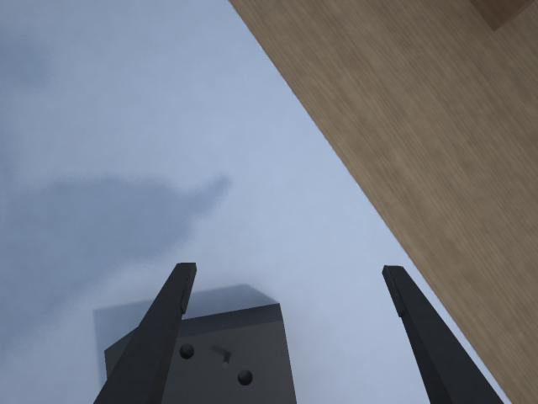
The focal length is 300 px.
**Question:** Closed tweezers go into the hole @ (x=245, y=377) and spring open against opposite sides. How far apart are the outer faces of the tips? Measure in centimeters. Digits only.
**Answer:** 1.2

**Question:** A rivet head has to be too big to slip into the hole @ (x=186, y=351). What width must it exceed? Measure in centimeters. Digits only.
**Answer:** 1.2

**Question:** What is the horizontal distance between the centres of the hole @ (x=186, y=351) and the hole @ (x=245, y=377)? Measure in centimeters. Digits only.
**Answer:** 5.1

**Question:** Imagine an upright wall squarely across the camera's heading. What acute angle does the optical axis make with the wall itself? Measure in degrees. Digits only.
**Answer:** 6

